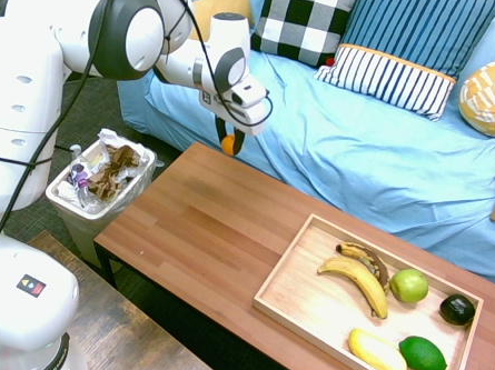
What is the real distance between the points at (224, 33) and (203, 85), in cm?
10.9
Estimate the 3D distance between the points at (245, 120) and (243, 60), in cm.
16.1
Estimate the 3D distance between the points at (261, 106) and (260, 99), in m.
0.017
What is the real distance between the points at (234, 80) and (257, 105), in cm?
12.1
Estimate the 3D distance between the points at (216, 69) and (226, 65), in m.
0.021
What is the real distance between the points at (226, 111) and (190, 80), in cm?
18.9
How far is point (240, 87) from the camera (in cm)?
98.1
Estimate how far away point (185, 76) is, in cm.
89.6
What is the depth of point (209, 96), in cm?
109.0
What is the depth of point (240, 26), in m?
0.898
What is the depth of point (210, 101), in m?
1.097
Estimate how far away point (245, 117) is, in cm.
101.1
